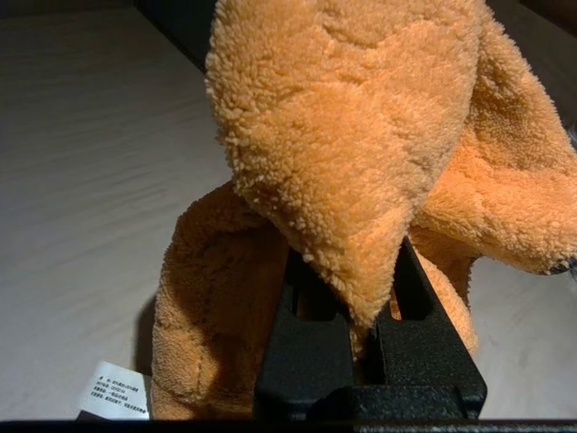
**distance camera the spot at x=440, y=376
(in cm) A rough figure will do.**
Approximately 7 cm

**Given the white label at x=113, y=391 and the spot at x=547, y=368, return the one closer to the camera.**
The white label at x=113, y=391

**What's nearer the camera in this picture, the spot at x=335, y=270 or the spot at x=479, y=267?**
The spot at x=335, y=270

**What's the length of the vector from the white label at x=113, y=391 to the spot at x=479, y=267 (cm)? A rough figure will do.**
Approximately 28 cm

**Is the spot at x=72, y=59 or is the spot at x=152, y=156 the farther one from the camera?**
The spot at x=72, y=59

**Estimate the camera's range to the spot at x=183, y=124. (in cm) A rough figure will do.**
Approximately 35 cm

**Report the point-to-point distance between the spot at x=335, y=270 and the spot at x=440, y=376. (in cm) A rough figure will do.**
Approximately 3 cm

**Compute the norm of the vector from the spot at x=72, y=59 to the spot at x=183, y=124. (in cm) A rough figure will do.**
Approximately 13 cm

